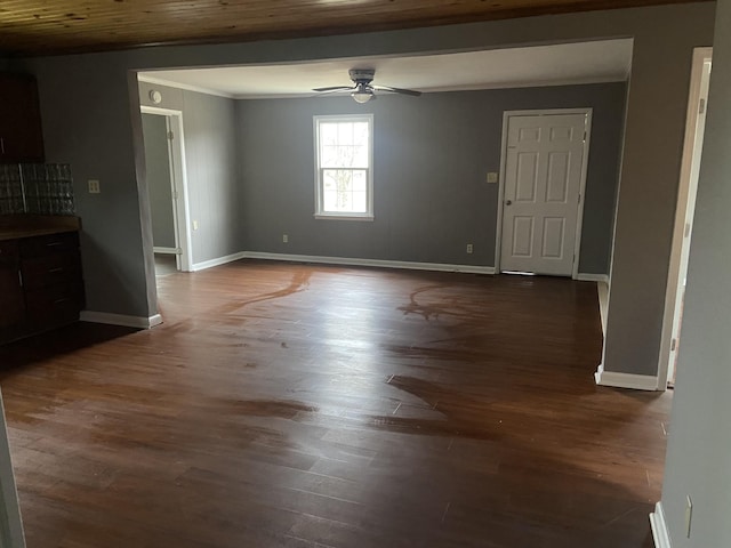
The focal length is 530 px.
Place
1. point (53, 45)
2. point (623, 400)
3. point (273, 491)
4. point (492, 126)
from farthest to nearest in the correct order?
point (492, 126) > point (53, 45) > point (623, 400) > point (273, 491)

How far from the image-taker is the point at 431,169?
7027 millimetres

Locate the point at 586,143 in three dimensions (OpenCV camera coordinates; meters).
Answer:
(2.64, -1.56, 6.28)

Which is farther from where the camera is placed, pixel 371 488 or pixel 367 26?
pixel 367 26

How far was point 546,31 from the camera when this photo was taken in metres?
3.17

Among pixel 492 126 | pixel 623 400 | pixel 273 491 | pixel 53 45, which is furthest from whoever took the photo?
pixel 492 126

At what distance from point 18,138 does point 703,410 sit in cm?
511

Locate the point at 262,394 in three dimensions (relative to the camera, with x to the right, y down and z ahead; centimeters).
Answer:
(-65, 76, 330)

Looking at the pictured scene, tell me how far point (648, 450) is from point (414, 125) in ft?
17.2

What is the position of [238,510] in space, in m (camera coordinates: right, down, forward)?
(-0.53, 0.98, 2.18)

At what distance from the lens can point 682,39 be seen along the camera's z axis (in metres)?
3.00

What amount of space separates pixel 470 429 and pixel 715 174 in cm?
178

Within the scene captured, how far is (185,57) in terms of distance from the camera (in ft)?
13.2

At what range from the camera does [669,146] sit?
3.12m

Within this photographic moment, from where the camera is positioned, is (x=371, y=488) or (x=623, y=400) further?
(x=623, y=400)

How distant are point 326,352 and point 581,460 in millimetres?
2048

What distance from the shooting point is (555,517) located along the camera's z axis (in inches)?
84.5

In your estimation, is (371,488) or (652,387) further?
(652,387)

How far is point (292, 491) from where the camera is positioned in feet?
7.59

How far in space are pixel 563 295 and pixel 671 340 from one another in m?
2.49

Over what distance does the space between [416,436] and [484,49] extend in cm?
243

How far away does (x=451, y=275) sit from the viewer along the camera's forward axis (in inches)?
271

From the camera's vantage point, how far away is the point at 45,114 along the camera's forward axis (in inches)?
180
